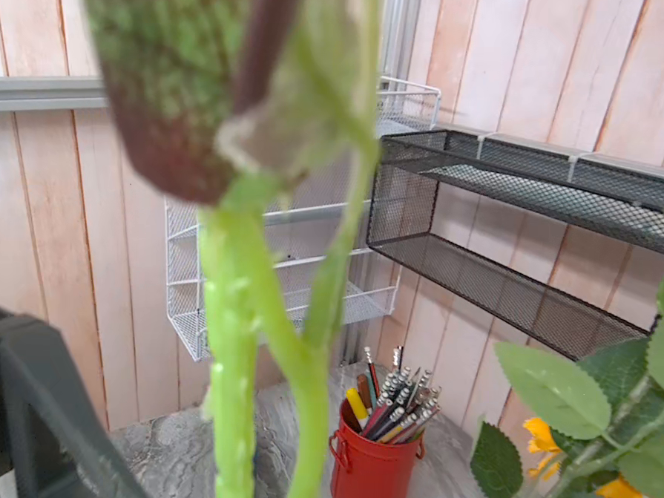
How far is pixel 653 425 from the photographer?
0.685 ft

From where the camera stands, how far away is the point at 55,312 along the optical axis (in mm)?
609

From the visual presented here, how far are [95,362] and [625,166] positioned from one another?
66.7 centimetres

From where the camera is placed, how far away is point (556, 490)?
23.0cm

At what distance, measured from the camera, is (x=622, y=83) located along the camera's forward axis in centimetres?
58.8

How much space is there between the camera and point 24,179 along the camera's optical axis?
21.45 inches

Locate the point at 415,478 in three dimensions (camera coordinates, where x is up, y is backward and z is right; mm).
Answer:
(-284, -662, 106)

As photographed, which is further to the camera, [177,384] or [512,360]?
[177,384]

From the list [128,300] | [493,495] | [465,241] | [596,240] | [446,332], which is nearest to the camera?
[493,495]

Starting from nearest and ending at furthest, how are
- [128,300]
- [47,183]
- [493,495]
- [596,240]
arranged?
[493,495]
[47,183]
[596,240]
[128,300]

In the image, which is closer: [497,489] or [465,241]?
[497,489]

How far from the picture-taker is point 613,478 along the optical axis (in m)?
0.24

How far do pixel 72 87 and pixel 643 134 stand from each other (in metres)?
0.59

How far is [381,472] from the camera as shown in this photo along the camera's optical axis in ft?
1.83

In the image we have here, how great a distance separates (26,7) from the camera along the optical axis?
50.1 cm

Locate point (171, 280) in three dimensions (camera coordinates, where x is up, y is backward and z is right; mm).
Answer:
(-40, -667, -227)

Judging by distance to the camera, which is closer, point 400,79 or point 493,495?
point 493,495

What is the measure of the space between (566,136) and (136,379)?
0.63 meters

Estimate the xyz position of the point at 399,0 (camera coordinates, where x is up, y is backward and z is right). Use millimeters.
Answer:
(312, -762, 81)

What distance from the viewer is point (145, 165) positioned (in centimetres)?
6.9

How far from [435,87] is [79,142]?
19.10 inches

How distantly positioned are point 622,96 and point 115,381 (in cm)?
69.7

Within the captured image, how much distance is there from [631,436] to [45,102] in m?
0.57
